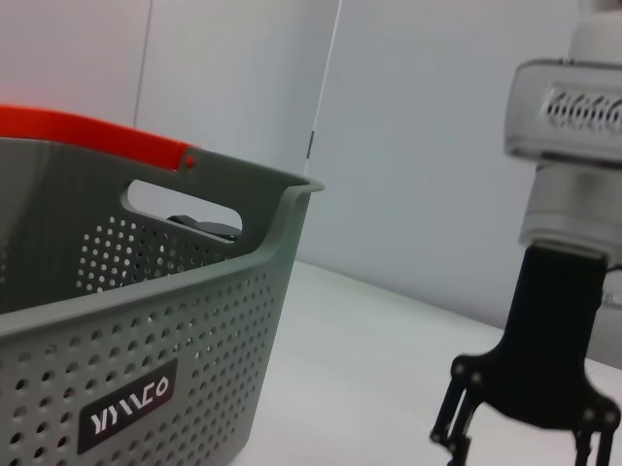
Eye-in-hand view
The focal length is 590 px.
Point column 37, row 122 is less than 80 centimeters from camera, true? yes
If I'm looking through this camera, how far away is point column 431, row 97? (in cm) 86.0 centimeters
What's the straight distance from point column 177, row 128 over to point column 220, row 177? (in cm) 22.7 centimeters
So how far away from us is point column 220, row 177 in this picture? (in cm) 43.9 centimeters
